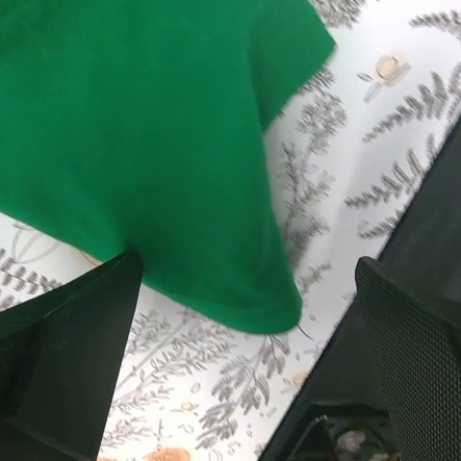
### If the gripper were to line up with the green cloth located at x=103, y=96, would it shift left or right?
Left

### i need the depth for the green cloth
12.0 cm

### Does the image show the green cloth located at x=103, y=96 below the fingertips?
No

